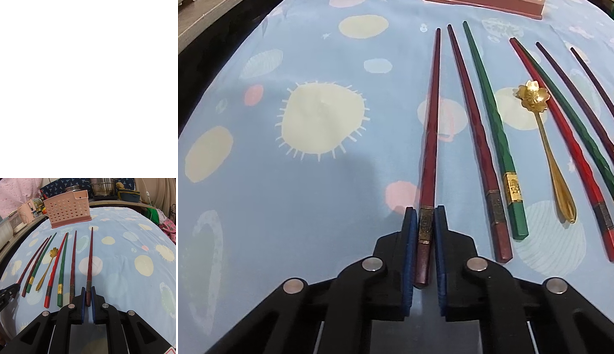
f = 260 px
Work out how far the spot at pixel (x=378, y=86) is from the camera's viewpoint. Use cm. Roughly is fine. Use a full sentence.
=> The camera sees the spot at pixel (x=378, y=86) at a depth of 18cm.
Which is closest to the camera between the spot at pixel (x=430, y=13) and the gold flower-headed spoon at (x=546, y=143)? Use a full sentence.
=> Between the spot at pixel (x=430, y=13) and the gold flower-headed spoon at (x=546, y=143), the one more in the foreground is the gold flower-headed spoon at (x=546, y=143).
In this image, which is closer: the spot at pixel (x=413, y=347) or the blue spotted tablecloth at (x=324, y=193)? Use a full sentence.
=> Looking at the spot at pixel (x=413, y=347) and the blue spotted tablecloth at (x=324, y=193), the camera sits closer to the spot at pixel (x=413, y=347).
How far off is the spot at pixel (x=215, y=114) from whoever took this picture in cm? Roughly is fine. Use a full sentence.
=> Measured from the camera, the spot at pixel (x=215, y=114) is 17cm away.
